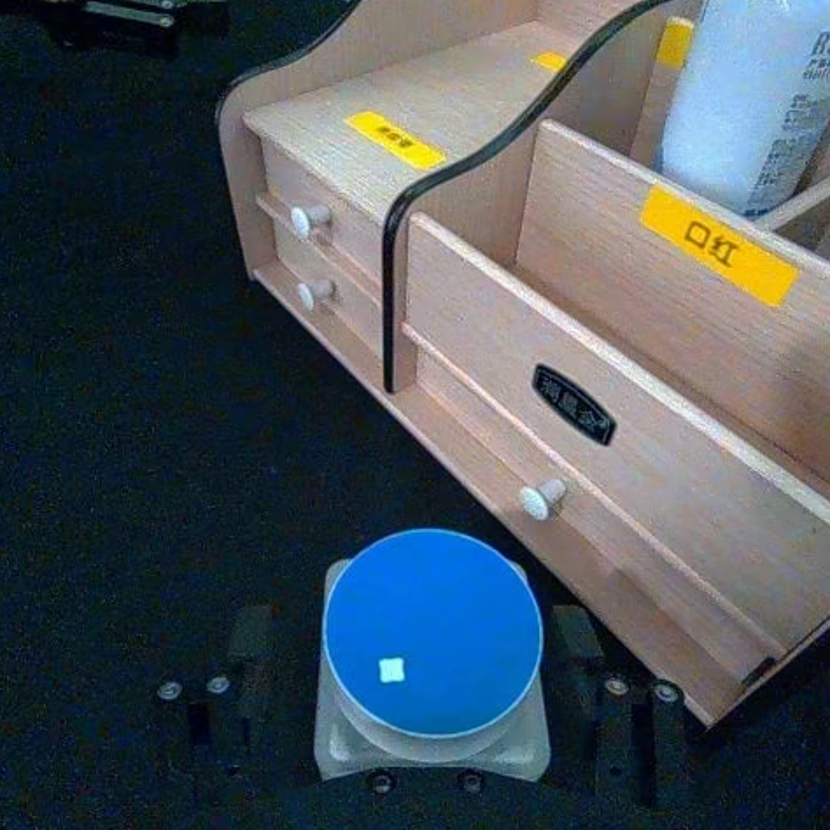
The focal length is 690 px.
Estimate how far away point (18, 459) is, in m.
0.273
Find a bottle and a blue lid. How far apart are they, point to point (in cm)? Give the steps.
Bottle: at (774, 58), depth ≈ 18.1 cm
Blue lid: at (431, 633), depth ≈ 16.7 cm
Offset in the image plane ≈ 17.4 cm
Depth offset = 18.1 − 16.7 = 1.4 cm
Distance = √(offset in the image plane² + depth offset²) = √(17.4² + 1.4²) = 17.5 cm
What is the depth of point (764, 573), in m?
0.166
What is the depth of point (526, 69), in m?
0.314
